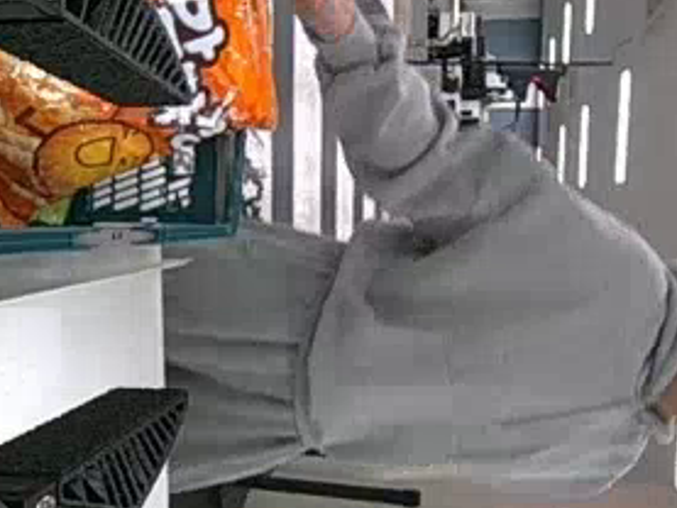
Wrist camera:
Along the camera's viewing axis, the orange bag at pixel [233, 28] is 36 centimeters out.
From the lens, the spot at pixel [172, 379] is about 78 centimeters away.
The segment joining the spot at pixel [389, 497] and the orange bag at pixel [233, 28] has a length of 231 centimeters.
By my estimate, the spot at pixel [421, 152] is 60 centimeters from the camera.
The camera depth at the spot at pixel [551, 96] is 593 centimeters.
